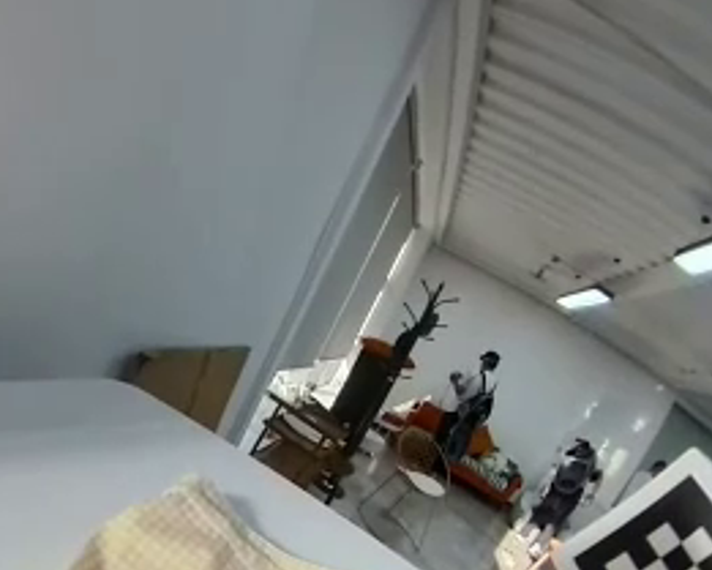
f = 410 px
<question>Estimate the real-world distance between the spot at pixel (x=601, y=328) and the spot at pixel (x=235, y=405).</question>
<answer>It's about 17.1 feet.</answer>
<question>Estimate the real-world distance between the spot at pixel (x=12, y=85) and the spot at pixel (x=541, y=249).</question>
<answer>It's about 15.8 feet.</answer>
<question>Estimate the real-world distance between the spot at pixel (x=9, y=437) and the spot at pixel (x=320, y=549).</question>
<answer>It's about 0.9 feet.</answer>
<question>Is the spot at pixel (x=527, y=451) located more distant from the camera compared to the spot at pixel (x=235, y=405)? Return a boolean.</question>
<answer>true</answer>
